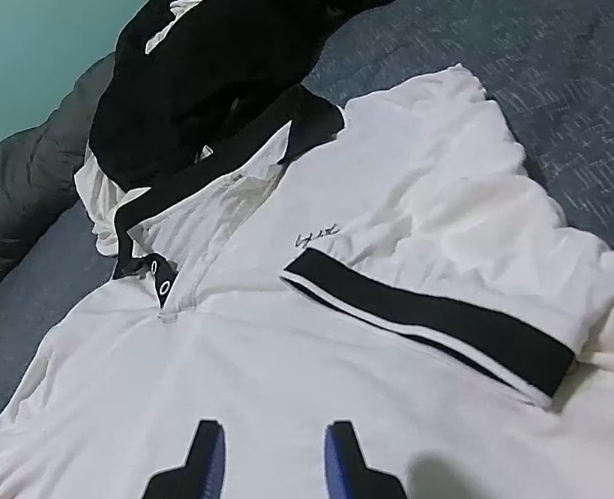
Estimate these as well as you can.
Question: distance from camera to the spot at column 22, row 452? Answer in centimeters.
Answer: 30.8

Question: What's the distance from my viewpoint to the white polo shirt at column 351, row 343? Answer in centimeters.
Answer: 19.5

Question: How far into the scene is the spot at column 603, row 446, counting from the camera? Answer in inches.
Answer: 4.2

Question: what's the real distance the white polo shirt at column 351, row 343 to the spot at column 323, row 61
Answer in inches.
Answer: 16.8

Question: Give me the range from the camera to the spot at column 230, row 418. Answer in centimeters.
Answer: 20.7

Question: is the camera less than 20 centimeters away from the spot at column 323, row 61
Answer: no

